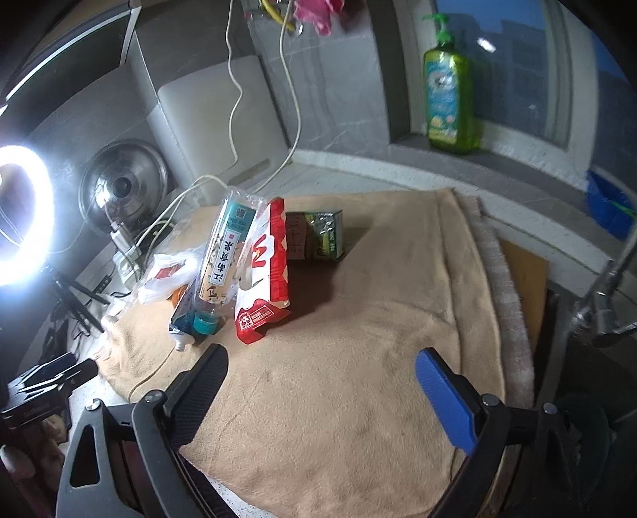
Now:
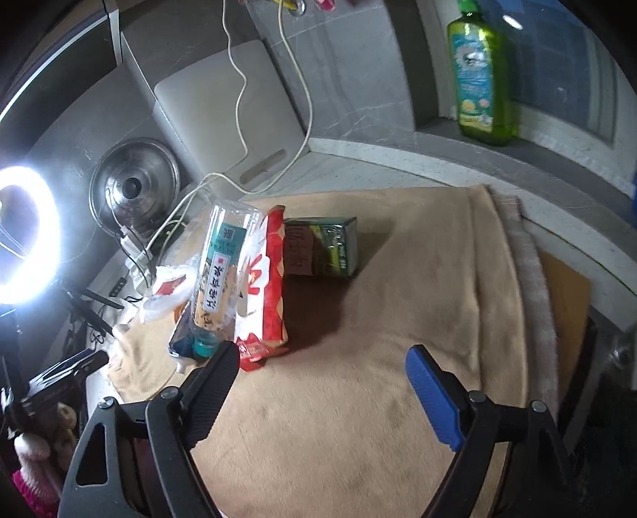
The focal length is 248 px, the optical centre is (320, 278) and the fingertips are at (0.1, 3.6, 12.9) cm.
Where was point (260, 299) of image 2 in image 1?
[266, 269]
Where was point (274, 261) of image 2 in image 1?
[278, 238]
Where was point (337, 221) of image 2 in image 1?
[328, 211]
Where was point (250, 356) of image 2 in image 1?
[253, 324]
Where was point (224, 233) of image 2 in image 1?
[237, 212]
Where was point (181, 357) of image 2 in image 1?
[181, 333]
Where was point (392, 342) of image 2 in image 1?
[380, 306]
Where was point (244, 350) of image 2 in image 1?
[247, 320]
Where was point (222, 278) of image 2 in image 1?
[231, 252]
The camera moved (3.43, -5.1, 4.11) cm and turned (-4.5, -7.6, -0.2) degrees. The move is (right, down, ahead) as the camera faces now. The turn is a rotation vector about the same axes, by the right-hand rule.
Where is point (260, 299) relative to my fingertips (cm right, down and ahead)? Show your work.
Same point in image 1: (266, 269)
Lens distortion: small
With the camera's turn undone = (266, 269) rotated by (4.5, 7.6, 0.2) degrees = (300, 250)
Disparity in y = 250 - 299 = -49 px
Pixels from centre = 250 - 278 = -28 px
Depth = (focal length × move down - pixels from centre × move ahead) / disparity = (248 × (-5.1) - (-28) × 4.11) / (-49) = (-1264.8 - (-115.08)) / (-49) = -1149.72 / (-49) = 23.5 cm
Right of the camera = (x - centre x) × depth / focal length = (260 - 320) × 23.5 / 248 = -5.7 cm
Down from the camera = (y - centre y) × depth / focal length = (299 - 278) × 23.5 / 248 = 2.0 cm
From the fingertips = (right, down, depth) - fingertips = (-5.7, 2.0, 23.5) - (0.1, 3.6, 12.9) = (-5.8, -1.6, 10.6) cm
Would closing now pinch that exact spot? no
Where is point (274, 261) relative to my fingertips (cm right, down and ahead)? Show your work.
Same point in image 1: (278, 238)
Lens distortion: small
With the camera's turn undone = (278, 238) rotated by (4.5, 7.6, 0.2) degrees = (311, 218)
Disparity in y = 218 - 261 = -43 px
Pixels from centre = 218 - 278 = -60 px
Depth = (focal length × move down - pixels from centre × move ahead) / disparity = (248 × (-5.1) - (-60) × 4.11) / (-43) = (-1264.8 - (-246.6)) / (-43) = -1018.2 / (-43) = 23.7 cm
Right of the camera = (x - centre x) × depth / focal length = (274 - 320) × 23.7 / 248 = -4.4 cm
Down from the camera = (y - centre y) × depth / focal length = (261 - 278) × 23.7 / 248 = -1.6 cm
From the fingertips = (right, down, depth) - fingertips = (-4.4, -1.6, 23.7) - (0.1, 3.6, 12.9) = (-4.5, -5.2, 10.8) cm
Would closing now pinch that exact spot? no
